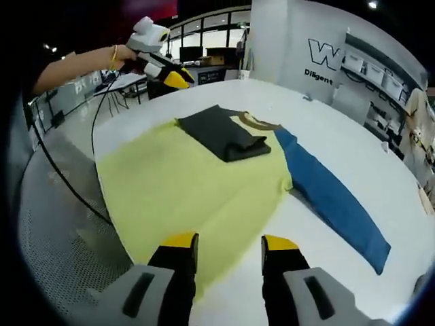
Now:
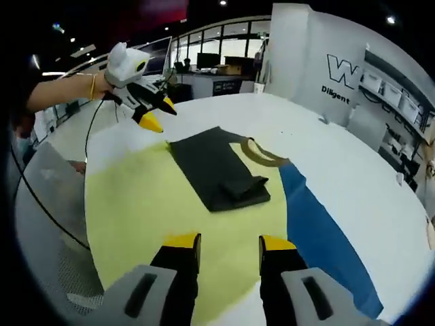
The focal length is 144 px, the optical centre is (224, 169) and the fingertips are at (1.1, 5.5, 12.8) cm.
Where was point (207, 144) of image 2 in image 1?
[210, 117]
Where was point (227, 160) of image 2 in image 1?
[229, 127]
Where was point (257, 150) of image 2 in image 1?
[254, 120]
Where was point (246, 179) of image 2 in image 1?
[248, 138]
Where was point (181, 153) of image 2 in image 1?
[189, 125]
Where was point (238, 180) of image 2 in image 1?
[241, 139]
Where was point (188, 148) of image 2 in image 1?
[195, 121]
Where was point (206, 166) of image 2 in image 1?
[214, 132]
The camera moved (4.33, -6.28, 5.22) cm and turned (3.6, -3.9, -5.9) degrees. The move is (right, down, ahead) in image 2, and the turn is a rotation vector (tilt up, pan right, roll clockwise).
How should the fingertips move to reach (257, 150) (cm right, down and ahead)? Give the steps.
In image 1: (254, 120)
Lens distortion: too large to triangulate
Depth by eye ≈ 35.3 cm
Right of the camera ≈ 8.3 cm
Down from the camera ≈ -4.8 cm
Offset = (right, down, depth) - fingertips = (8.3, -4.8, 35.3) - (1.1, 5.5, 12.8) = (7.2, -10.3, 22.5) cm
Would the fingertips close on that exact spot? no
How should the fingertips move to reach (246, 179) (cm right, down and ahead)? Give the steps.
In image 1: (248, 138)
Lens distortion: small
Without the rotation = (248, 138) rotated by (-3.6, 3.9, 5.9) degrees = (260, 150)
Parallax in y = 150 - 179 = -29 px
Pixels from centre = 150 - 169 = -19 px
Depth = (focal length · move down - pixels from centre · move ahead) / parallax = (144 · (-6.28) - (-19) · 5.22) / (-29) = (-904.32 - (-99.18)) / (-29) = -805.14 / (-29) = 27.8 cm
Right of the camera = (x - centre x) · depth / focal length = (246 - 224) · 27.8 / 144 = 4.2 cm
Down from the camera = (y - centre y) · depth / focal length = (179 - 169) · 27.8 / 144 = 1.9 cm
Offset = (right, down, depth) - fingertips = (4.2, 1.9, 27.8) - (1.1, 5.5, 12.8) = (3.1, -3.6, 15.0) cm
Would the fingertips close on that exact spot? no
